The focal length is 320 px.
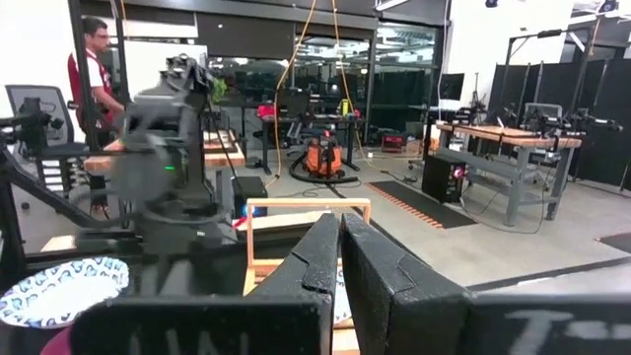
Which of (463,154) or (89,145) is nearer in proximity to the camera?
(89,145)

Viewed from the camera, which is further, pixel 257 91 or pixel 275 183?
pixel 257 91

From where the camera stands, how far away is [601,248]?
2.603 metres

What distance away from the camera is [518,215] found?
125.80 inches

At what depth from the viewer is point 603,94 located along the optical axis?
4.133 m

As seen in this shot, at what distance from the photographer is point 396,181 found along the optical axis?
159.92 inches

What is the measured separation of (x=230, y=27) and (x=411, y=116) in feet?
10.106

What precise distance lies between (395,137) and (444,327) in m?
5.387

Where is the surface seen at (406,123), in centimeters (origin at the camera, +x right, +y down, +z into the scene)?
(152.9, -83.0, 527.2)

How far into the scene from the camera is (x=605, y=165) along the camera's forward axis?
4311mm

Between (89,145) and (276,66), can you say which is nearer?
(89,145)

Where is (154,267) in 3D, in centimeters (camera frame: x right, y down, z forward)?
(-34.0, 19.9, 67.9)

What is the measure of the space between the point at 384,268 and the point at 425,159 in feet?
12.214

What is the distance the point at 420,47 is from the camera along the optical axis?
503.6 cm

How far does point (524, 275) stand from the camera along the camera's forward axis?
215.9 centimetres

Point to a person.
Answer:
(94, 59)

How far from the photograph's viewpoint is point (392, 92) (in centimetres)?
509.0

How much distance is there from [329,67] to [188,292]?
443.3 cm
